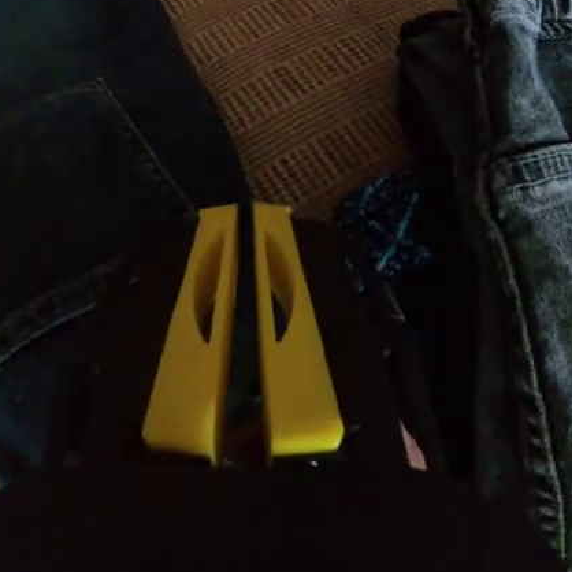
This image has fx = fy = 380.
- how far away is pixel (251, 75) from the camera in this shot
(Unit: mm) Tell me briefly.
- 241 mm or so.
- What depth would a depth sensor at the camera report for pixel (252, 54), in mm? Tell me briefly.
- The camera is 246 mm from pixel (252, 54).
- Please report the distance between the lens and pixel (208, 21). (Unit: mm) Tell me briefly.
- Depth: 249 mm.
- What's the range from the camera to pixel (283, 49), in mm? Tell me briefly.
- 245 mm or so.
